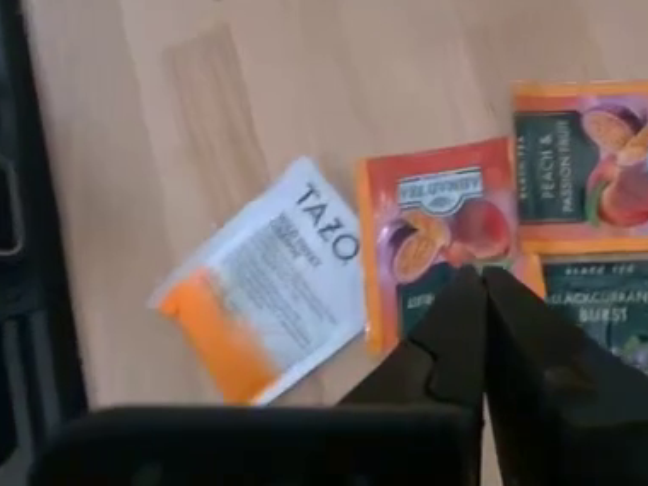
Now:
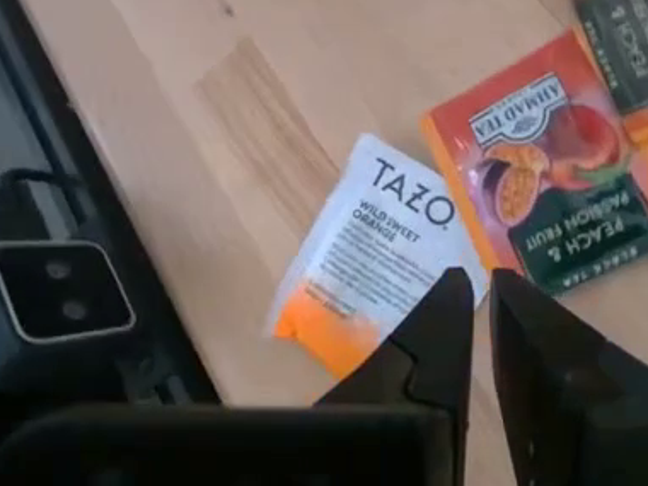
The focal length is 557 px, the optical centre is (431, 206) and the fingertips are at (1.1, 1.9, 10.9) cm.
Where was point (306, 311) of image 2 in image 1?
[194, 296]
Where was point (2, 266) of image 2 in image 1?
out of view
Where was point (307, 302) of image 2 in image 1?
[198, 289]
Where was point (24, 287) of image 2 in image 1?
out of view
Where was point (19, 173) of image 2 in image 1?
out of view
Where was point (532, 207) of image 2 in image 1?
[423, 272]
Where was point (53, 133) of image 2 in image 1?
out of view
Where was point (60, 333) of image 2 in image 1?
out of view
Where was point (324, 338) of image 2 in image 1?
[203, 326]
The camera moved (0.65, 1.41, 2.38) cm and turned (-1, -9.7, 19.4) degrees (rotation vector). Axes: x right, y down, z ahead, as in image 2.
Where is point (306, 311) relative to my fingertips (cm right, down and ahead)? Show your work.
Match in image 1: (194, 296)
Lens distortion: small
Corrected for the turn = (194, 296) rotated by (1, 9.7, -19.4) degrees = (336, 336)
Parallax in x = 336 - 306 = 30 px
Pixels from centre = 336 - 431 = -95 px
Depth = (focal length * move right - pixels from centre * move ahead) / parallax = (557 * 0.65 - (-95) * 2.38) / 30 = (362.05 - (-226.1)) / 30 = 588.15 / 30 = 19.6 cm
Right of the camera = (x - centre x) * depth / focal length = (306 - 431) * 19.6 / 557 = -4.4 cm
Down from the camera = (y - centre y) * depth / focal length = (311 - 206) * 19.6 / 557 = 3.7 cm
Offset = (right, down, depth) - fingertips = (-4.4, 3.7, 19.6) - (1.1, 1.9, 10.9) = (-5.5, 1.8, 8.7) cm
Would closing now pinch that exact spot? no
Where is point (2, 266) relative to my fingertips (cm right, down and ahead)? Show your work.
Match in image 1: out of view, so can't triangulate
Depth by eye ≈ 19.0 cm
Right of the camera ≈ -14.8 cm
Down from the camera ≈ 2.1 cm
Offset = (right, down, depth) - fingertips = (-14.8, 2.1, 19.0) - (1.1, 1.9, 10.9) = (-15.9, 0.2, 8.1) cm
Would closing now pinch that exact spot? no
